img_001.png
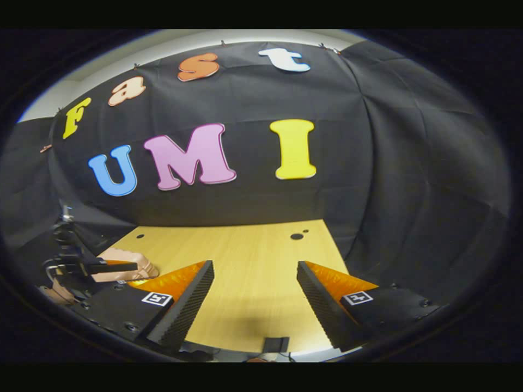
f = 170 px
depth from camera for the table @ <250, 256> 60.9 cm.
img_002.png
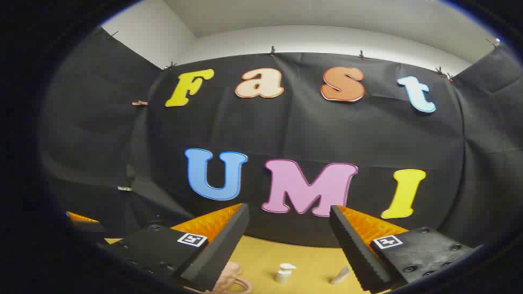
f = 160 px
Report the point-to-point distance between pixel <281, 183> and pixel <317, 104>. Somewhere around 40.2 cm.
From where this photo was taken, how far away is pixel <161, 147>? Roughly 76.8 cm.
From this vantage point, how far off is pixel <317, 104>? It's roughly 62.3 cm from the lens.
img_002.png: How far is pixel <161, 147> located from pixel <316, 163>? Around 80.3 cm, point to point.
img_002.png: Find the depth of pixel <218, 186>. Close to 73.5 cm.
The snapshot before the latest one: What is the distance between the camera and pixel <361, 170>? Approximately 67.3 cm.
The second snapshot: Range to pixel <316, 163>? Maybe 61.0 cm.
